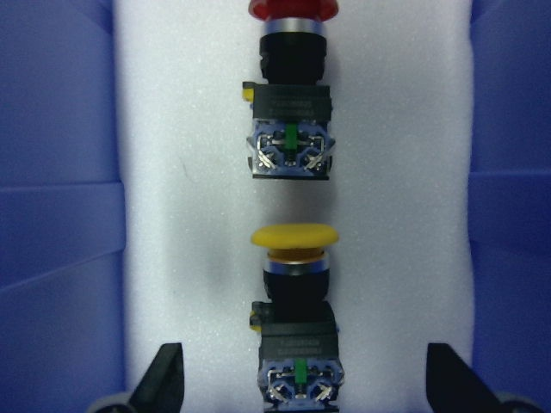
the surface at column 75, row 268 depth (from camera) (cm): 15.6
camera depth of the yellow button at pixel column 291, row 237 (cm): 17.3
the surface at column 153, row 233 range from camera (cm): 19.7
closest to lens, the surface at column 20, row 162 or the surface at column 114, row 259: surface at column 20, row 162
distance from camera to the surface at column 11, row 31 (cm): 12.6
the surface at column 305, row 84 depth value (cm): 16.6
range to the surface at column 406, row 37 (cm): 18.9
